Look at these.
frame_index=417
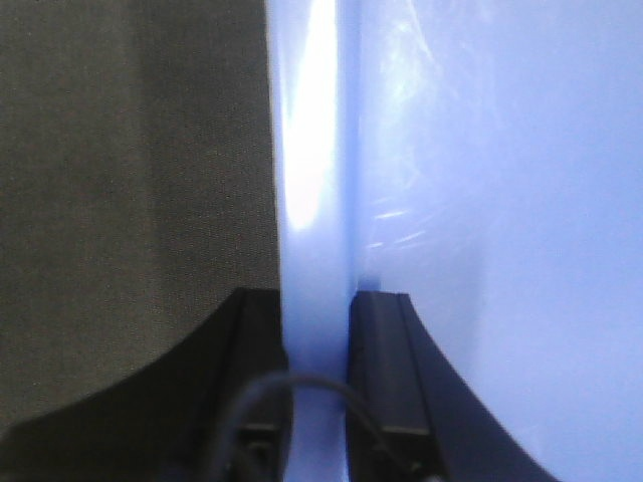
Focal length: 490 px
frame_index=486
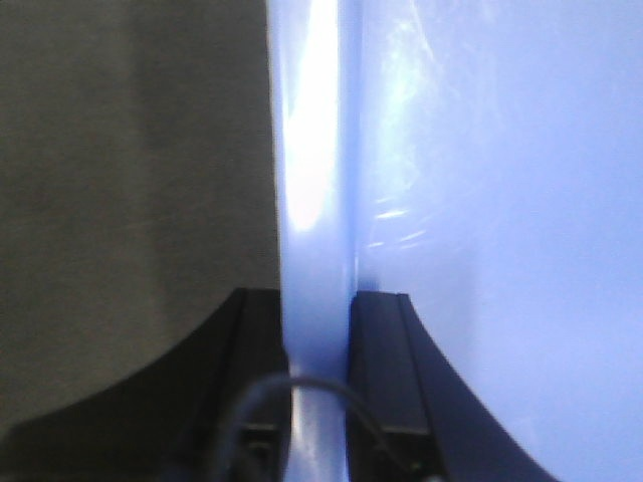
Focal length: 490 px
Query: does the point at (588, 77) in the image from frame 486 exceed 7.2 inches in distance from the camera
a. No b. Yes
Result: a
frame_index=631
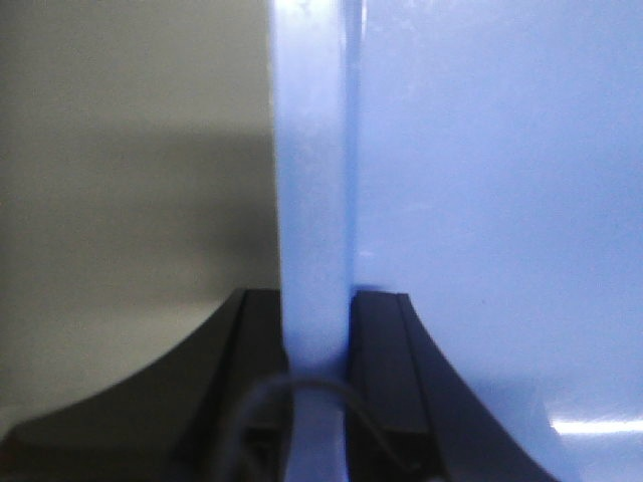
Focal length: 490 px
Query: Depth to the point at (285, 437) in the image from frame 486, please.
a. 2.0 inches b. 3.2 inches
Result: b
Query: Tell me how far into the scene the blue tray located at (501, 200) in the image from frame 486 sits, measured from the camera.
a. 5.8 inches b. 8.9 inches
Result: a
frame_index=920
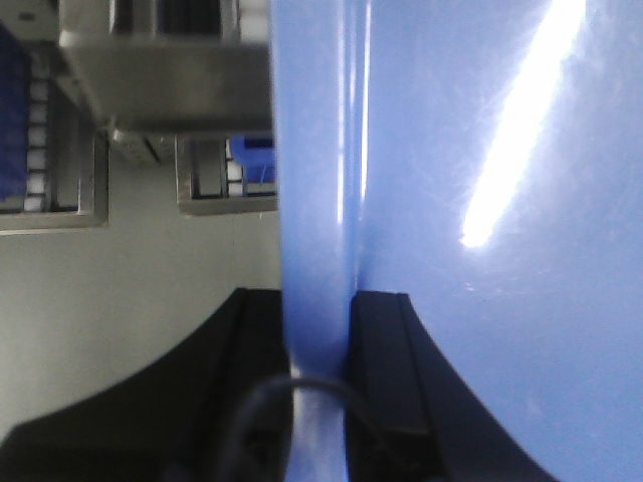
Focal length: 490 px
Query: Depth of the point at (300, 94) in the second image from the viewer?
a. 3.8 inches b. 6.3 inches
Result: a
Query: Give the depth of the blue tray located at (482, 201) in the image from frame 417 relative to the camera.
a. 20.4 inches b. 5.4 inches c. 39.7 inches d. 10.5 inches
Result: b
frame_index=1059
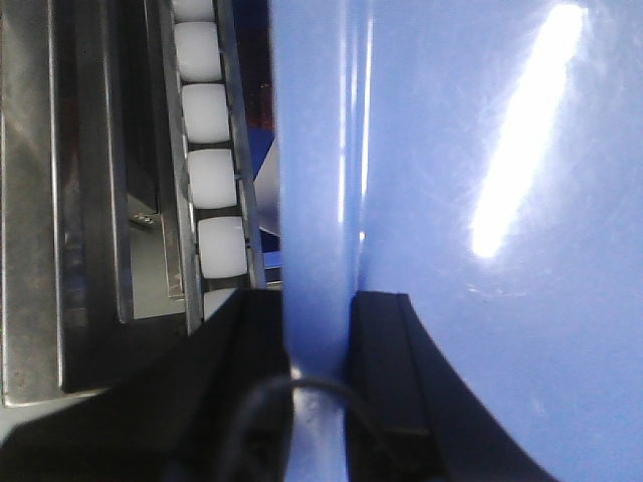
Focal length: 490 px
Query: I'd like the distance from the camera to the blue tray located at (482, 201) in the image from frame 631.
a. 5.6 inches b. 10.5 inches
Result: a
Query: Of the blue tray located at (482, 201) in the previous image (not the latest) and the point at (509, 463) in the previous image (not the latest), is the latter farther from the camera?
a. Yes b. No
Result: b
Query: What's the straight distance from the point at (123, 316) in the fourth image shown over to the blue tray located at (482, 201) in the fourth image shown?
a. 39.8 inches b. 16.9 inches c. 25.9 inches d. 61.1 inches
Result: a
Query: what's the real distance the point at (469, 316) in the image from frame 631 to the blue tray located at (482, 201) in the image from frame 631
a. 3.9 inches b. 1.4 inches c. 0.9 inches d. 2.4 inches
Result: b
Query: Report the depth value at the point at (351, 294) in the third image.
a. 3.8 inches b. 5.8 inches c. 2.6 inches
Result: a
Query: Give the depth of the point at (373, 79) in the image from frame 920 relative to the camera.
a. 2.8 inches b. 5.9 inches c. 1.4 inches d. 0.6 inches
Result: b
